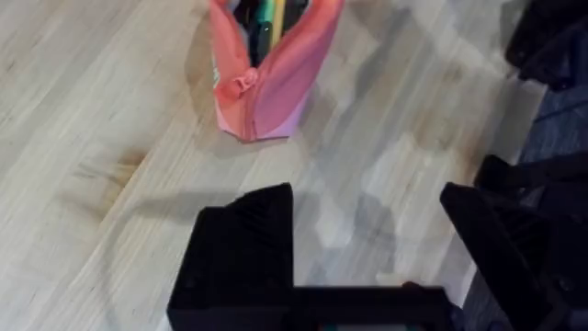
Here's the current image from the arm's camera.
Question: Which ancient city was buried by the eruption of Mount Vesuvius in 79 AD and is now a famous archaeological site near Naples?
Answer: Pompeii

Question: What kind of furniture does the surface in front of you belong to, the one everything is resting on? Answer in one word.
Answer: Table

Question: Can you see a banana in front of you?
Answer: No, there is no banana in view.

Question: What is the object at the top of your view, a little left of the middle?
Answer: It is a pink zippered pouch, standing open with some items inside.

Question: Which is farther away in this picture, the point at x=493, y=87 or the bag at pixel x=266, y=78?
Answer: the point at x=493, y=87

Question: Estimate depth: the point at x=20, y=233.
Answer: 28.9 cm

